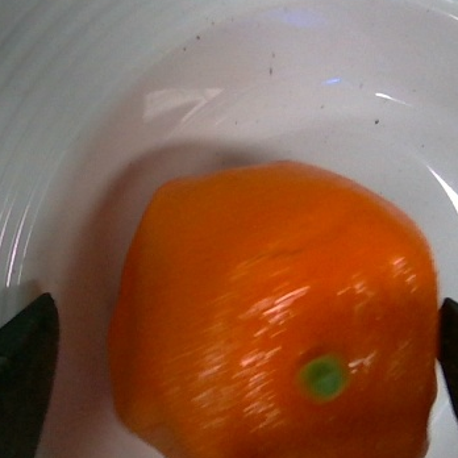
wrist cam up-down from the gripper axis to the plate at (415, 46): 38 millimetres up.
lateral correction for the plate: Right.
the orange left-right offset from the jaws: 2 millimetres right.
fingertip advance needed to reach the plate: 63 millimetres.
